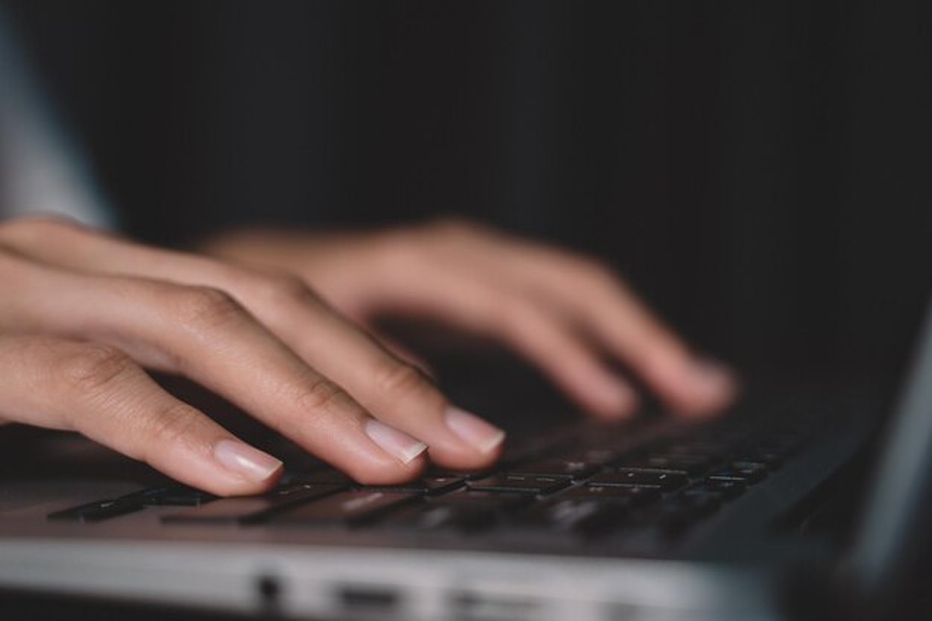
From this vantage point, how far off is the laptop keyboard? Give it in mm. Return JSON. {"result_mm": 301}
